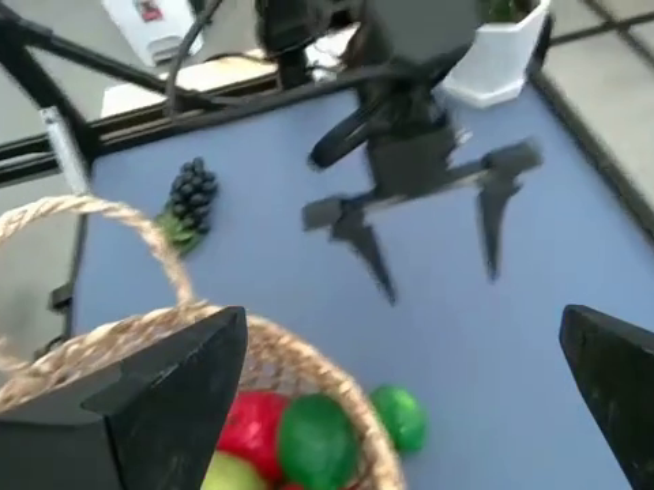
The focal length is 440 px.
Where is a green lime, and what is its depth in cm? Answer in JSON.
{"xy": [402, 414], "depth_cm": 41.7}
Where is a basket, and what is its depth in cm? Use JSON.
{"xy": [87, 351], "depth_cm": 31.7}
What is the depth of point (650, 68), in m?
1.93
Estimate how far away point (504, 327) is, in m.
0.49
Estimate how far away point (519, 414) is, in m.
0.44
